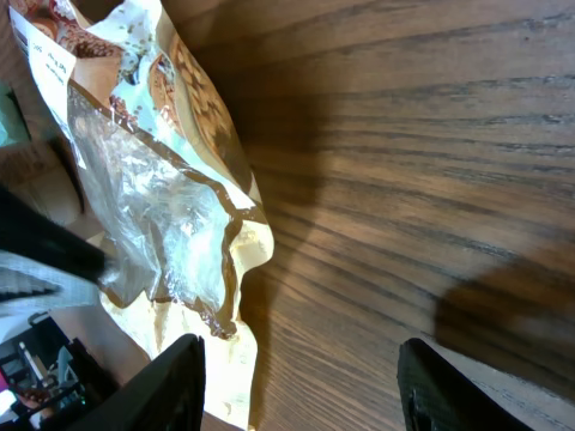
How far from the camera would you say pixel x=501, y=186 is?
~7.2 centimeters
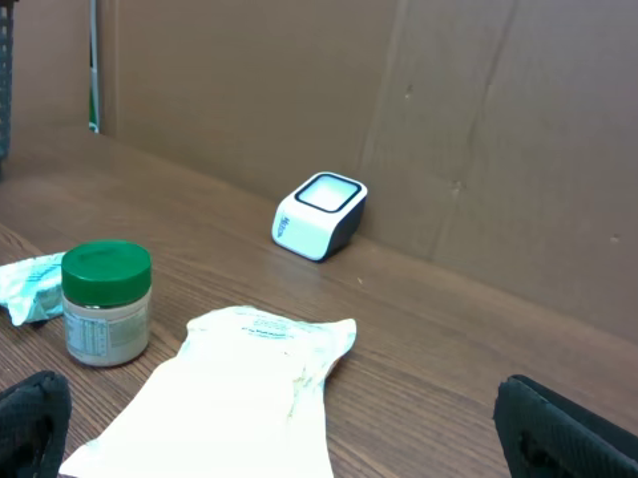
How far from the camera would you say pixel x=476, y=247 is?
~61.1 centimeters
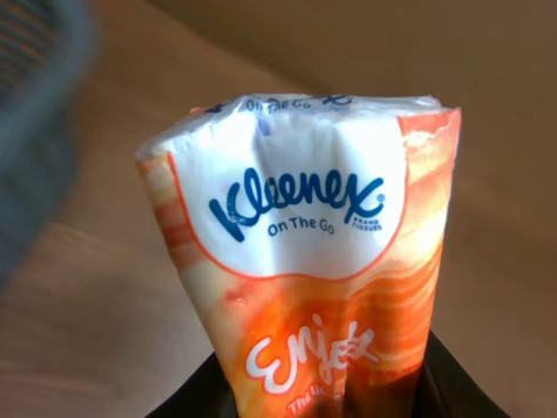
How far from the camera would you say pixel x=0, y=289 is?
~46.5 centimeters
